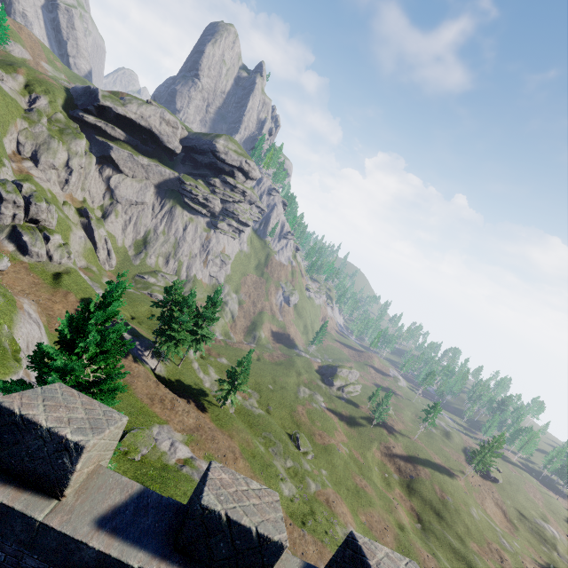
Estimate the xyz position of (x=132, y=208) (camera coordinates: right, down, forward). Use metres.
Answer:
(-38.83, -19.47, 72.88)

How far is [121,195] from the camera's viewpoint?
231 ft

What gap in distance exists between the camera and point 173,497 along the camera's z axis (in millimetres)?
21266

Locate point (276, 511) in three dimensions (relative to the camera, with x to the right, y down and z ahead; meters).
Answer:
(-0.12, 3.56, 4.44)

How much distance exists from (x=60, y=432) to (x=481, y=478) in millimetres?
100979

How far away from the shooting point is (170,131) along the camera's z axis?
7456 cm

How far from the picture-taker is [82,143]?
62.6m

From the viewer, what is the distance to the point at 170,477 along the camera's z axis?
2238 cm

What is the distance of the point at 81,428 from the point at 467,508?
269 ft

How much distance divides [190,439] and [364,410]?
183 ft

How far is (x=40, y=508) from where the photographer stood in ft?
12.0

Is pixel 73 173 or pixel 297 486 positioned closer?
pixel 297 486

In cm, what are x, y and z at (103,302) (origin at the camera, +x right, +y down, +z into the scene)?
(-753, 76, 1184)

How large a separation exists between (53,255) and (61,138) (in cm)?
3682

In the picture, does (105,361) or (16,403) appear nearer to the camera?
(16,403)

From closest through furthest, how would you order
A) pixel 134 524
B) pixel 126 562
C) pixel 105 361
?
pixel 126 562
pixel 134 524
pixel 105 361

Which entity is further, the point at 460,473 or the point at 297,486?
the point at 460,473

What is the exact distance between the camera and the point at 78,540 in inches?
141

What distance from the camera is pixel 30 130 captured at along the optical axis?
56344 millimetres

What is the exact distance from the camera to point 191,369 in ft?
161

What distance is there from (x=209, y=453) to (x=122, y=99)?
82.3 metres

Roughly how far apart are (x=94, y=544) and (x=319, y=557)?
121 ft

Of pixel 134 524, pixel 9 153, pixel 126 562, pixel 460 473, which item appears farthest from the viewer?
pixel 460 473
